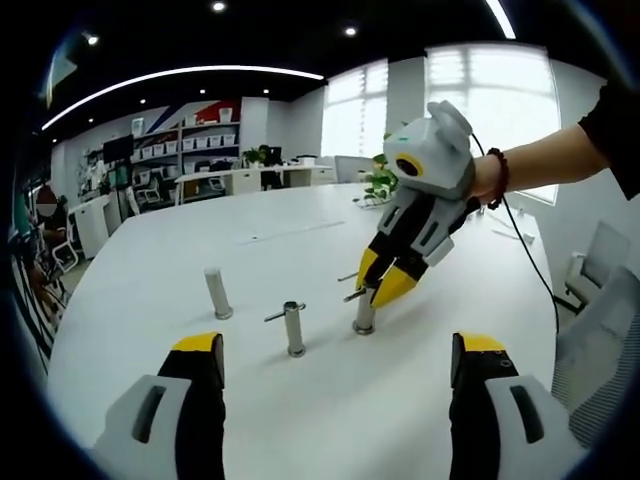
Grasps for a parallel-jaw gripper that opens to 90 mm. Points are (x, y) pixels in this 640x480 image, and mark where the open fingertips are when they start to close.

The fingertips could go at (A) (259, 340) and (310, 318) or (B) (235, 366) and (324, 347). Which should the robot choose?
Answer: A

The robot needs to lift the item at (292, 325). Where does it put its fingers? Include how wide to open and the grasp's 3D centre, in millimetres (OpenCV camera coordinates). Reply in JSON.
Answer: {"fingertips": [[246, 337], [327, 323]], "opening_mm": 78, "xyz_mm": [-42, 81, 178]}

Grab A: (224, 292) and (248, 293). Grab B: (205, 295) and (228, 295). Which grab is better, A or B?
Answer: B

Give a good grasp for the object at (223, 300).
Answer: [[198, 298], [237, 288]]

